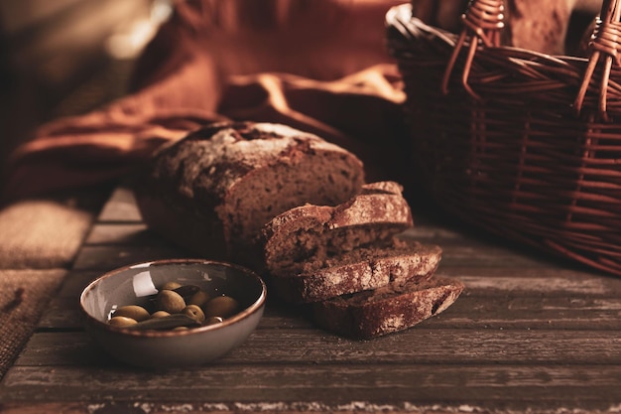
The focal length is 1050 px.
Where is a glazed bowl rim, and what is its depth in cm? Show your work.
Pixel: (175, 334)
Opposite edges: (79, 304), (266, 296)
Apparent size = √((266 − 79)² + (304 − 296)²) = 187 px
True size ≈ 11.8 cm
Distance = focal length × true size ÷ apparent size = 1050 × 11.8 ÷ 187 = 66.3 cm
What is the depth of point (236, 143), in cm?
84.7
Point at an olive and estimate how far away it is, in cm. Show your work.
Pixel: (132, 312)
Opposite edges: (114, 311), (150, 315)
Apparent size = √((150 − 114)² + (315 − 311)²) = 36 px
True size ≈ 2.4 cm
Distance = focal length × true size ÷ apparent size = 1050 × 2.4 ÷ 36 = 70.0 cm
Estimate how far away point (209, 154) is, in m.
0.85
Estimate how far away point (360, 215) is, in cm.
76.3
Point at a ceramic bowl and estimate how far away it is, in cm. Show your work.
Pixel: (170, 339)
Opposite edges: (86, 319), (263, 305)
Apparent size = √((263 − 86)² + (319 − 305)²) = 178 px
True size ≈ 11.5 cm
Distance = focal length × true size ÷ apparent size = 1050 × 11.5 ÷ 178 = 67.8 cm
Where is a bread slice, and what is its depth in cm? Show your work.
Pixel: (356, 270)
Opposite edges: (271, 288), (439, 254)
Apparent size = √((439 − 271)² + (288 − 254)²) = 171 px
True size ≈ 12.1 cm
Distance = focal length × true size ÷ apparent size = 1050 × 12.1 ÷ 171 = 74.3 cm
